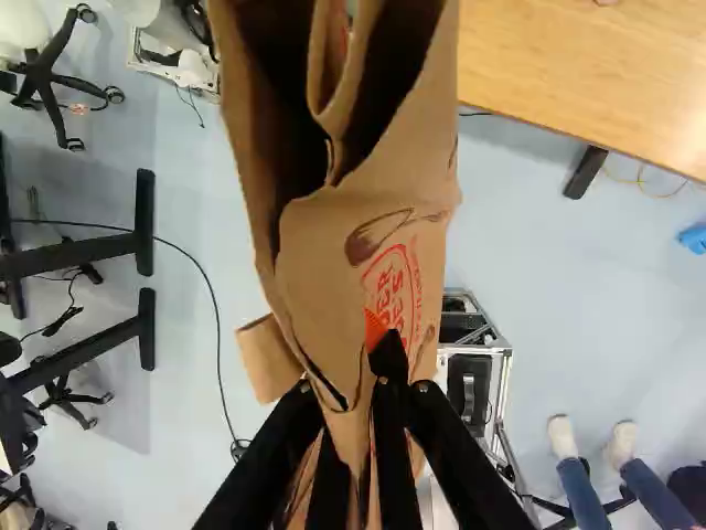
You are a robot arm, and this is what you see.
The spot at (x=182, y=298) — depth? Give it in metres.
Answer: Estimated at 1.501 metres.
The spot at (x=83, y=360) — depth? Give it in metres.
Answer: Estimated at 1.244 metres.
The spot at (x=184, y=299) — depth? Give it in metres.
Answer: Estimated at 1.501 metres.
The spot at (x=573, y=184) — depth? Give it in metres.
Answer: Estimated at 1.034 metres.
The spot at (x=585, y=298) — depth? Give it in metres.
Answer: Estimated at 1.178 metres.
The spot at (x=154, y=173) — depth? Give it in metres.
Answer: Estimated at 1.309 metres.
